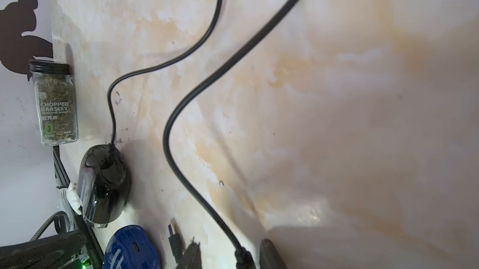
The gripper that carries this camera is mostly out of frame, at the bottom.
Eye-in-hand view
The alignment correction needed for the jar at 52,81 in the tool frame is 24.1 cm to the left and 2.8 cm up.
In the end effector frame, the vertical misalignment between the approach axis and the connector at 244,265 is 0.9 cm down.
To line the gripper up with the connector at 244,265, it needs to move 0.7 cm to the right.
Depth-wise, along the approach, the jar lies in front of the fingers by 21.3 cm.
